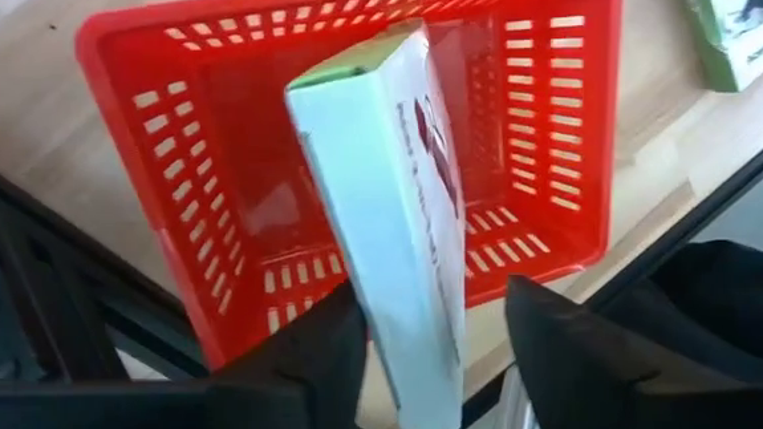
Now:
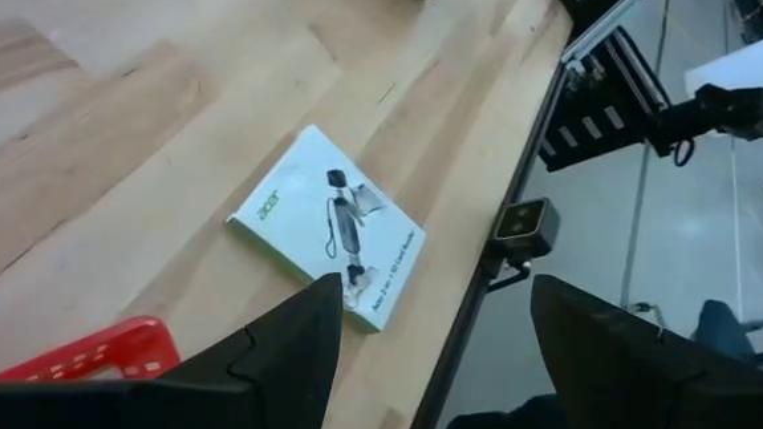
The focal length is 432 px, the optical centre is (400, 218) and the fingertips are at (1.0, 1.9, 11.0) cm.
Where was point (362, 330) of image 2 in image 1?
[712, 83]
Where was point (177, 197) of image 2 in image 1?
out of view
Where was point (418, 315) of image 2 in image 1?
out of view
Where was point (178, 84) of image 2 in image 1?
out of view
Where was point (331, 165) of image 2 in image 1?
out of view
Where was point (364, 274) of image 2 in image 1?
out of view
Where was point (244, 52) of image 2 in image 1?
out of view
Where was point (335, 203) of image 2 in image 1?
out of view
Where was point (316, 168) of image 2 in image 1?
out of view
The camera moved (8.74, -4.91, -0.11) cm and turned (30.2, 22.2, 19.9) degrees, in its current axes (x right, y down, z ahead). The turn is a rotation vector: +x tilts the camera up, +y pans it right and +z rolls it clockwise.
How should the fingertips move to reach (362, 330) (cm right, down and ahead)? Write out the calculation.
In image 1: (712, 83)
Lens distortion: small
Corrected for the turn = (712, 83) rotated by (-30.2, -22.2, -19.9) degrees = (481, 264)
Disparity in x = 481 − 362 = 119 px
Pixels from centre = 481 − 400 = 81 px
Depth = (focal length × move right − pixels from centre × move ahead) / disparity = (432 × 8.74 − 81 × (-0.11)) / 119 = (3775.68 − (-8.91)) / 119 = 3784.59 / 119 = 31.8 cm
Right of the camera = (x − centre x) × depth / focal length = (362 − 400) × 31.8 / 432 = -2.8 cm
Down from the camera = (y − centre y) × depth / focal length = (330 − 218) × 31.8 / 432 = 8.2 cm
Offset = (right, down, depth) − fingertips = (-2.8, 8.2, 31.8) − (1.0, 1.9, 11.0) = (-3.8, 6.3, 20.8) cm
Between the fingers? no
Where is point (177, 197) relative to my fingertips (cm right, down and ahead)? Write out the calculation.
In image 1: out of view, so can't triangulate
Depth ≈ 24.8 cm
Right of the camera = (x − centre x) × depth / focal length = (177 − 400) × 24.8 / 432 = -12.8 cm
Down from the camera = (y − centre y) × depth / focal length = (197 − 218) × 24.8 / 432 = -1.2 cm
Offset = (right, down, depth) − fingertips = (-12.8, -1.2, 24.8) − (1.0, 1.9, 11.0) = (-13.8, -3.1, 13.8) cm
Between the fingers? no
